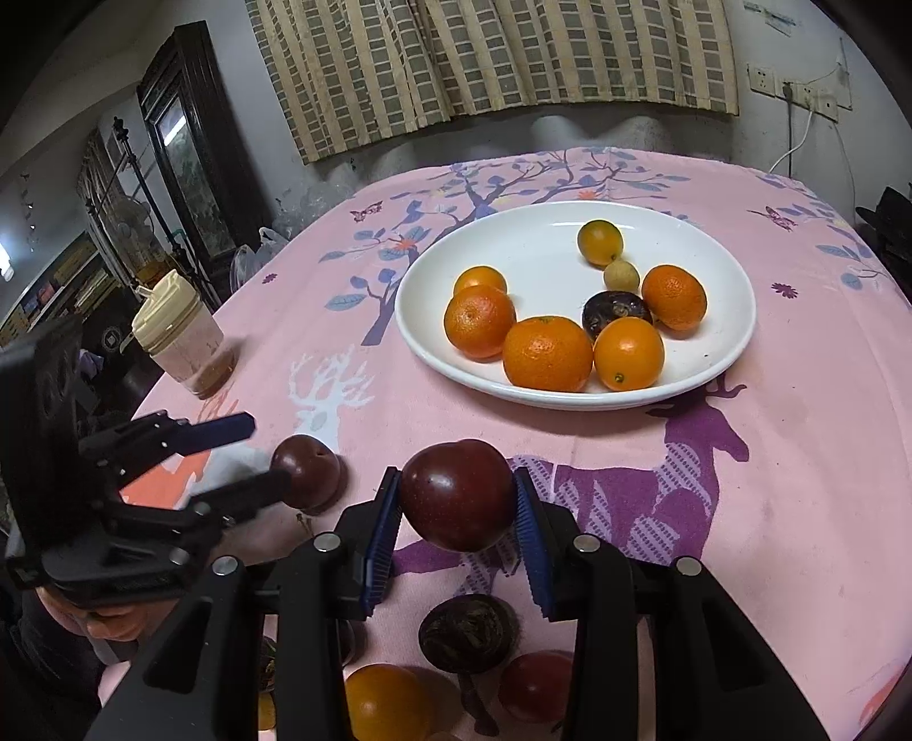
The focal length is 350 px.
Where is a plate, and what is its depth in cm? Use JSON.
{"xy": [736, 274], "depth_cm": 17.9}
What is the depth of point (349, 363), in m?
0.26
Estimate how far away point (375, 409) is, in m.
0.22
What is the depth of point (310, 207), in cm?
100.6
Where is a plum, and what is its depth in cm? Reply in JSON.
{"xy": [456, 493], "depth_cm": 10.3}
